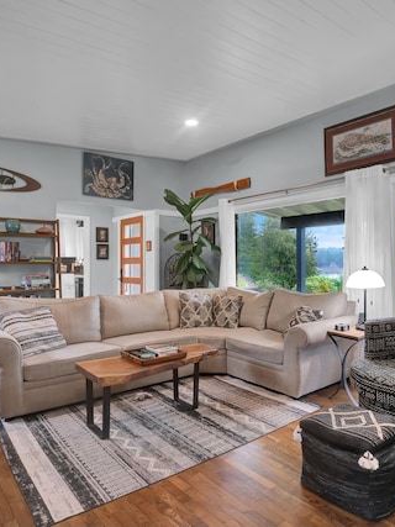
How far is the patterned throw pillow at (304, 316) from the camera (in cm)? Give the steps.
Edge pixels: (289, 319), (323, 311)
Actual span ≈ 33.8 cm
Apparent span = √((323 - 289)² + (319 - 311)²) = 35 px
Focal length ≈ 380 px
Depth = focal length · actual span / apparent span = 380 · 33.8 / 35 = 367.0 cm
